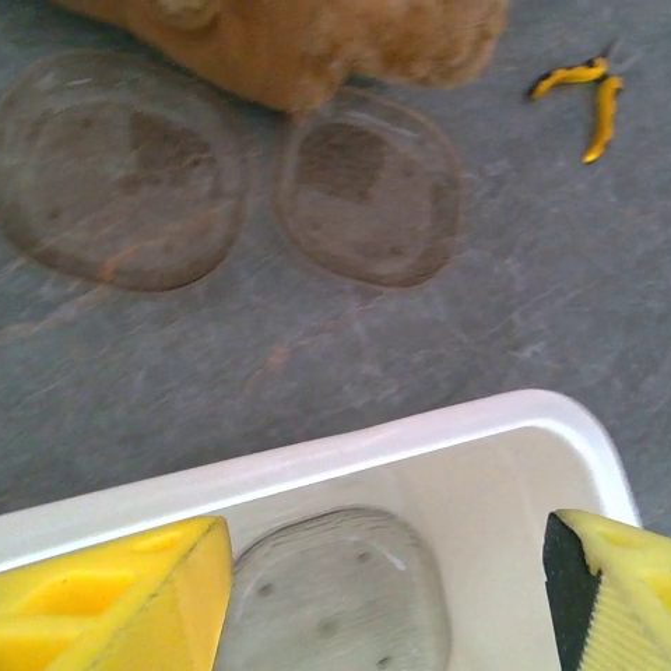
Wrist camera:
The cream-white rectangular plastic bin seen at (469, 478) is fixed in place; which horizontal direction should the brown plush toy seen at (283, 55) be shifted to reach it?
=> right
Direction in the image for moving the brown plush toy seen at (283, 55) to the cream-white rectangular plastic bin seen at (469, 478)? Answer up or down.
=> down
